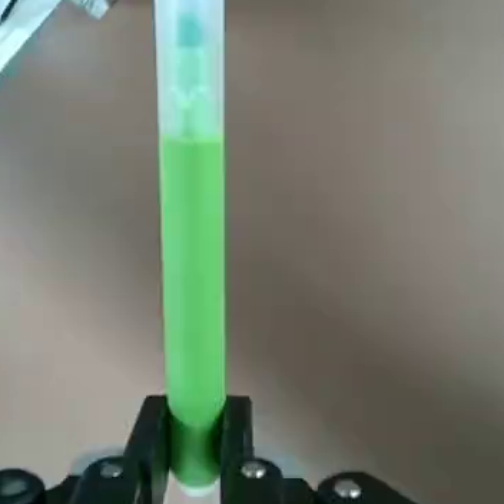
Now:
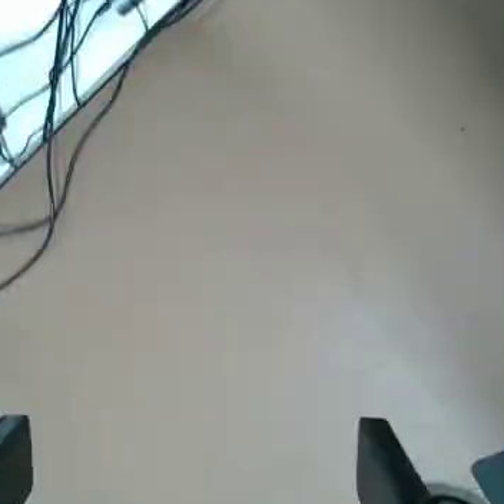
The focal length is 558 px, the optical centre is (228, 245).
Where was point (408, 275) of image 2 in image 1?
out of view
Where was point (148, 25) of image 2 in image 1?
out of view
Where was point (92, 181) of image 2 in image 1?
out of view
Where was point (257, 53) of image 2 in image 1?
out of view
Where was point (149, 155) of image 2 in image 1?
out of view
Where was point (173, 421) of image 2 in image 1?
out of view
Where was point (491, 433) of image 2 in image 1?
out of view
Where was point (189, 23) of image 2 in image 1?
out of view
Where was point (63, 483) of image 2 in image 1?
out of view
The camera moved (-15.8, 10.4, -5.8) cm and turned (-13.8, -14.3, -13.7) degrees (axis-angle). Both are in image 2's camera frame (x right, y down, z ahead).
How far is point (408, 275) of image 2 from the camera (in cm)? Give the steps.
Same point in image 1: out of view, so can't triangulate
Depth by eye ≈ 58.1 cm
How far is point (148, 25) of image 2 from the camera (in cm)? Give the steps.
Same point in image 1: out of view, so can't triangulate
Depth by eye ≈ 64.3 cm
